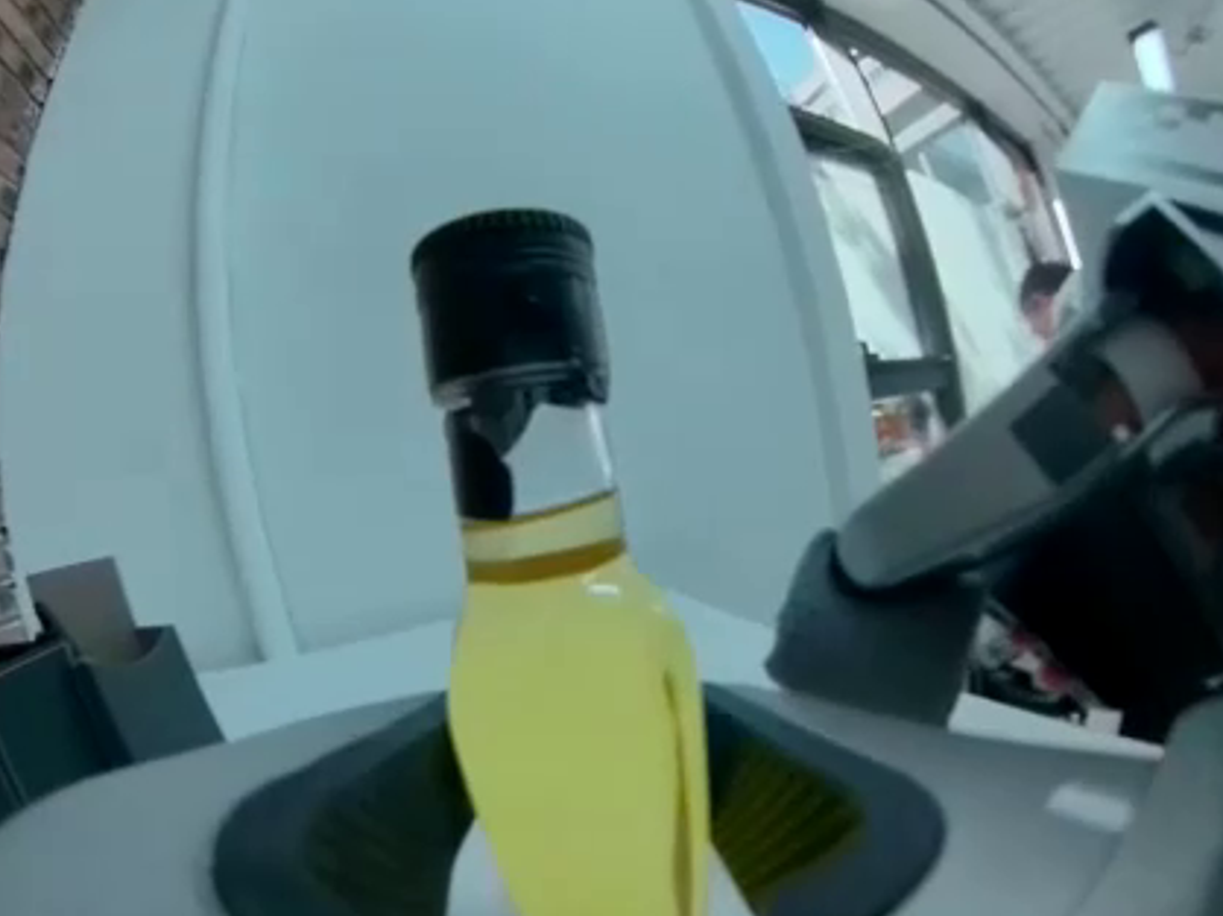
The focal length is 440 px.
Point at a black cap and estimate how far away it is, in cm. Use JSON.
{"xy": [501, 279], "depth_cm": 6.8}
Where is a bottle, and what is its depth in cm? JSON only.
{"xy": [574, 695], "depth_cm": 7.0}
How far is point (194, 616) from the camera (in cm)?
42.2
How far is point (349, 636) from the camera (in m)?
0.484
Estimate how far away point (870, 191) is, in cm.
112.7
